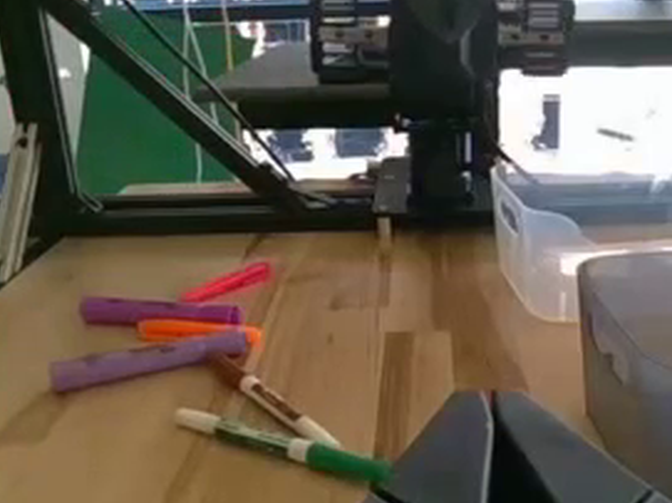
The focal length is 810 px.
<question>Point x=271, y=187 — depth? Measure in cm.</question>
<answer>roughly 76.3 centimeters</answer>
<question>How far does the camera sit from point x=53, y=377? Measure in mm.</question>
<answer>roughly 499 millimeters</answer>
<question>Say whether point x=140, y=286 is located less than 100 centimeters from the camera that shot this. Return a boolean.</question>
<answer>true</answer>
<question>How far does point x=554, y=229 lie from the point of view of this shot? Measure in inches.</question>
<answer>roughly 20.4 inches</answer>
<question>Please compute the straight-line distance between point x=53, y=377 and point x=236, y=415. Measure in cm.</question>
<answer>roughly 11.9 centimeters</answer>
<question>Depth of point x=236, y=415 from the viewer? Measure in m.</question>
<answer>roughly 0.463 meters</answer>
